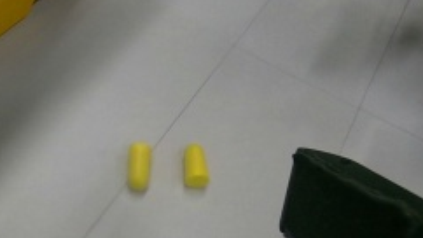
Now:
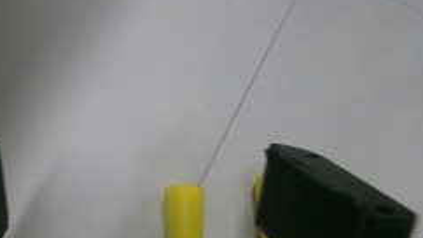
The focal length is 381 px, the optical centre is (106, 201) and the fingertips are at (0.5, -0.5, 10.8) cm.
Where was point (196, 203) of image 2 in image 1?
[146, 153]
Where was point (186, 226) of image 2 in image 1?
[138, 164]
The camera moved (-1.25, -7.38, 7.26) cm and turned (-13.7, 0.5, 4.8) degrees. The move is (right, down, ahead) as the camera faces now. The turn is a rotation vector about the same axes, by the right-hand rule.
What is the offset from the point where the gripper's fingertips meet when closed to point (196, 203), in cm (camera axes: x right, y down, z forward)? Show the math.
Match in image 1: (146, 153)
Lens distortion: small
Without the rotation = (146, 153) rotated by (13.7, -0.5, -4.8) degrees = (137, 53)
Disparity in y = 53 - 203 = -150 px
Pixels from centre = 53 - 201 = -148 px
Depth = (focal length × move down - pixels from centre × move ahead) / disparity = (381 × (-7.38) - (-148) × 7.26) / (-150) = (-2811.78 - (-1074.48)) / (-150) = -1737.3 / (-150) = 11.6 cm
Right of the camera = (x - centre x) × depth / focal length = (196 - 106) × 11.6 / 381 = 2.7 cm
Down from the camera = (y - centre y) × depth / focal length = (203 - 201) × 11.6 / 381 = 0.1 cm
From the fingertips = (right, down, depth) - fingertips = (2.7, 0.1, 11.6) - (0.5, -0.5, 10.8) = (2.2, 0.6, 0.8) cm
Between the fingers? maybe
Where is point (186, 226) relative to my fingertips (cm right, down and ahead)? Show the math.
Match in image 1: (138, 164)
Lens distortion: small
Without the rotation = (138, 164) rotated by (13.7, -0.5, -4.8) degrees = (129, 66)
Disparity in y = 66 - 226 = -160 px
Pixels from centre = 66 - 201 = -135 px
Depth = (focal length × move down - pixels from centre × move ahead) / disparity = (381 × (-7.38) - (-135) × 7.26) / (-160) = (-2811.78 - (-980.1)) / (-160) = -1831.68 / (-160) = 11.4 cm
Right of the camera = (x - centre x) × depth / focal length = (186 - 106) × 11.4 / 381 = 2.4 cm
Down from the camera = (y - centre y) × depth / focal length = (226 - 201) × 11.4 / 381 = 0.7 cm
From the fingertips = (right, down, depth) - fingertips = (2.4, 0.7, 11.4) - (0.5, -0.5, 10.8) = (1.9, 1.2, 0.6) cm
Between the fingers? maybe
